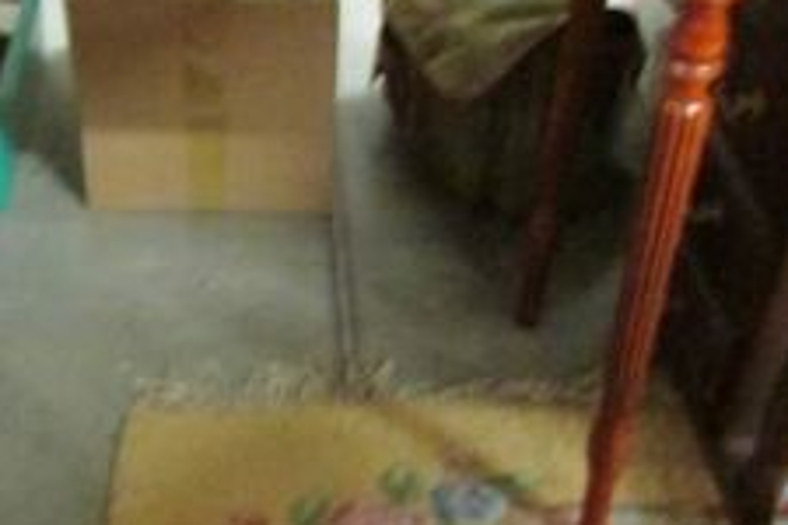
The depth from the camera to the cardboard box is 1.87 metres.
